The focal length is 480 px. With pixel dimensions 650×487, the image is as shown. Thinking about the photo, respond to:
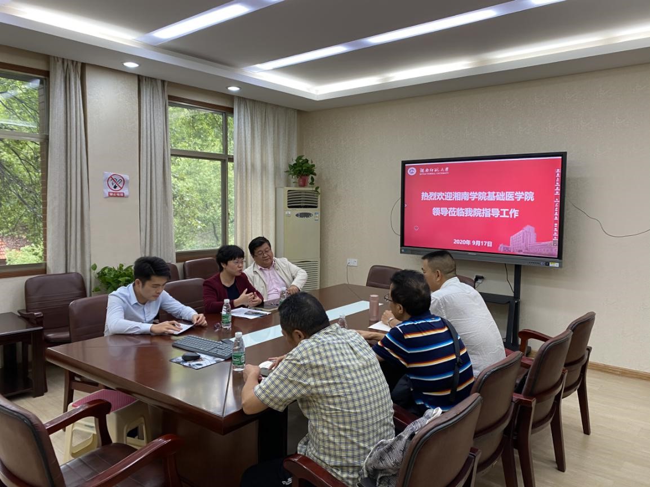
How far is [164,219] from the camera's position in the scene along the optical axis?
5102 millimetres

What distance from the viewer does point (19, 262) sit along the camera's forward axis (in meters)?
4.27

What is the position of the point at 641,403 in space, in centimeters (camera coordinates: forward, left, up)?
(374, -247, -125)

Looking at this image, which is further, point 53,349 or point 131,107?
point 131,107

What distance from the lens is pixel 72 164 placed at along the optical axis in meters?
4.36

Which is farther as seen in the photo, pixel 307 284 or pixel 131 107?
pixel 307 284

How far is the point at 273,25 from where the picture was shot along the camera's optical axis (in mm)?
3727

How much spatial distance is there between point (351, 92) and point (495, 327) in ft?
12.0

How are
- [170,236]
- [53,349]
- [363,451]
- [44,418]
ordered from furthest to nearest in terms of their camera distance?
[170,236] > [44,418] > [53,349] > [363,451]

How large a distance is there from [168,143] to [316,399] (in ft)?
13.5

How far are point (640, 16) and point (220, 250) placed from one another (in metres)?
3.54

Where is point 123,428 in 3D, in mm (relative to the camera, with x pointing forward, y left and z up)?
(2354, 989, -907)

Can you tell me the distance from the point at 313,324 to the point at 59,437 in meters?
2.28

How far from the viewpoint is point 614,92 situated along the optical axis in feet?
14.0

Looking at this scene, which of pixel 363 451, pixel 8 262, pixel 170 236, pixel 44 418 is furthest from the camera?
pixel 170 236

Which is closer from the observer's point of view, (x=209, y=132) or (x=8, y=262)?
(x=8, y=262)

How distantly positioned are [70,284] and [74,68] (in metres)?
1.94

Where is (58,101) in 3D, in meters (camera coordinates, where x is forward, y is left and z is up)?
(4.25, 2.37, 1.26)

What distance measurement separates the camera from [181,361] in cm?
229

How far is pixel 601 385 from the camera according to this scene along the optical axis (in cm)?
411

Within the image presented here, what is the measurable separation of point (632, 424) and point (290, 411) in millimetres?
2416

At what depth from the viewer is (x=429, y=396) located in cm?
210

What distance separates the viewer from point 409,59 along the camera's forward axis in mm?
4699
